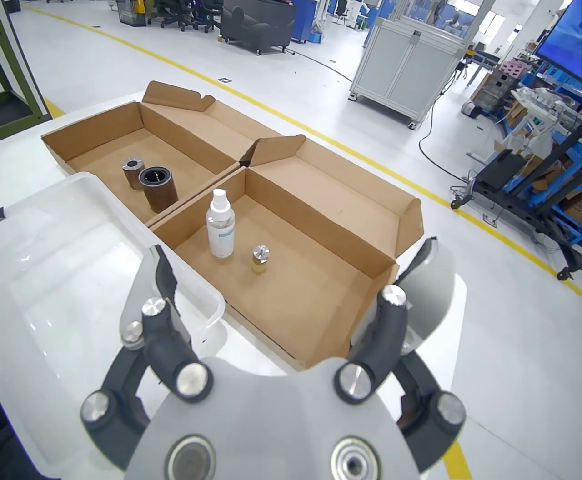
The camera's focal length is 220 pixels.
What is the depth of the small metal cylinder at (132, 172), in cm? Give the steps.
Real span ~ 5.6 cm
Edges: (132, 188), (133, 159)
Apparent span = sqrt((133 - 132)**2 + (188 - 159)**2) = 29 px
Distance = focal length * real span / apparent span = 220 * 5.6 / 29 = 42.5 cm
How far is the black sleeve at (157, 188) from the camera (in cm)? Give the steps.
Real span ~ 5.1 cm
Edges: (145, 194), (174, 181)
Apparent span = sqrt((174 - 145)**2 + (194 - 181)**2) = 32 px
Distance = focal length * real span / apparent span = 220 * 5.1 / 32 = 35.1 cm
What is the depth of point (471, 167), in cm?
200.1
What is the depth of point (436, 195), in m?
1.594
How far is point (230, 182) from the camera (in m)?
0.401
